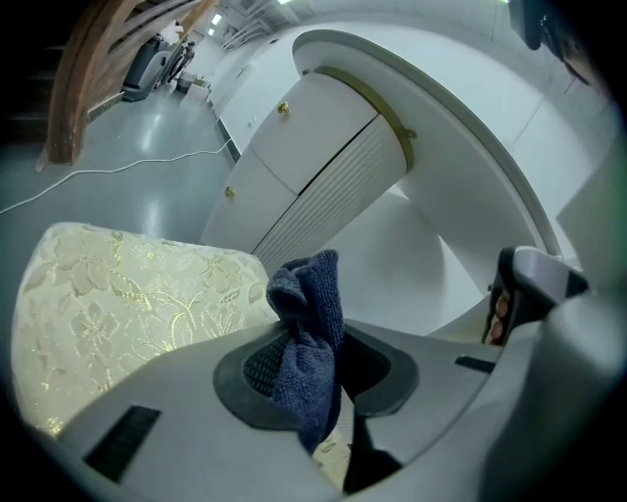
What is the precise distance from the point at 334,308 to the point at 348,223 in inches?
14.33

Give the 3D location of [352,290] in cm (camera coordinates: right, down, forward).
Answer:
(19.6, 21.2, 72.0)

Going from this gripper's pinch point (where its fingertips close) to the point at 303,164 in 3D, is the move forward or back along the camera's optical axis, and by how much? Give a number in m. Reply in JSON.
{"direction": "forward", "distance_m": 0.148}

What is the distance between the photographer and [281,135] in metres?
0.245

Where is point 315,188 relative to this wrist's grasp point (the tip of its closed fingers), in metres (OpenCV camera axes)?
(-0.003, -0.175, 0.175)

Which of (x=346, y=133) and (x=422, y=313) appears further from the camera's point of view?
(x=422, y=313)

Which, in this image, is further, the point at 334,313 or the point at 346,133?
the point at 346,133

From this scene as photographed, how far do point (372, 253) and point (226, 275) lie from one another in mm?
651

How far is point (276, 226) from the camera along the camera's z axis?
0.334 meters

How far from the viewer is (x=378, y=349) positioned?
0.061 m

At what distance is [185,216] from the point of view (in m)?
0.546

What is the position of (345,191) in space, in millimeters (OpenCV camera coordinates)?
(68, -123, 300)

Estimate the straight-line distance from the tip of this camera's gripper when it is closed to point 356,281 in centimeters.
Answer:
64.4

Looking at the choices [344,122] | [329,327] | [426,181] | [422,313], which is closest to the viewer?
[329,327]

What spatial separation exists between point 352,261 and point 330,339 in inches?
26.23

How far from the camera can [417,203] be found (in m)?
0.507

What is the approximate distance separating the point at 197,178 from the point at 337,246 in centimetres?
95.2

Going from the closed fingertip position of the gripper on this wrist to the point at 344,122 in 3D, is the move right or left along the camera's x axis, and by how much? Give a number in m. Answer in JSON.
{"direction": "right", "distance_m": 0.047}

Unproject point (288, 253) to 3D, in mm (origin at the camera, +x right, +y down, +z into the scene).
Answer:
(-69, 12, 403)

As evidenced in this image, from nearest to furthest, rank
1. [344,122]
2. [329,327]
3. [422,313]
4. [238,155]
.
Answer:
[329,327]
[344,122]
[422,313]
[238,155]

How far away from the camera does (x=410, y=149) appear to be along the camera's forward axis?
0.251m

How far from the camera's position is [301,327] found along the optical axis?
0.087m

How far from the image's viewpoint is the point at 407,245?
59.5 cm

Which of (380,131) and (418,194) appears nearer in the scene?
(380,131)

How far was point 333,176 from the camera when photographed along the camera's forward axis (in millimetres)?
272

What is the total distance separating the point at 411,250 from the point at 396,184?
305 millimetres

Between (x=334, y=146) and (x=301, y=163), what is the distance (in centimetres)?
6.9
